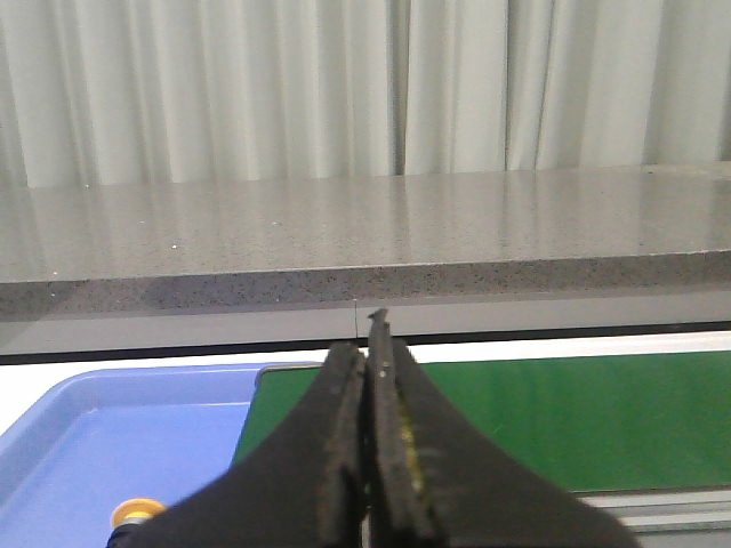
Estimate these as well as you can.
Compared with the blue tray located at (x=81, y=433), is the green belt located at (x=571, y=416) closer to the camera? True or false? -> true
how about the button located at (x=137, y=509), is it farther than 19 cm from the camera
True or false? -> true
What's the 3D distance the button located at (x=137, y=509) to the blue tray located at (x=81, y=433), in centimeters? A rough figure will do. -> ~18 cm
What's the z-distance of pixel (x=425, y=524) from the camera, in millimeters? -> ~62 mm
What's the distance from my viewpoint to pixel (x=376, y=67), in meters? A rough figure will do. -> ~1.12 m
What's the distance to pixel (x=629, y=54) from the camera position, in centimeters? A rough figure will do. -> ~112 cm
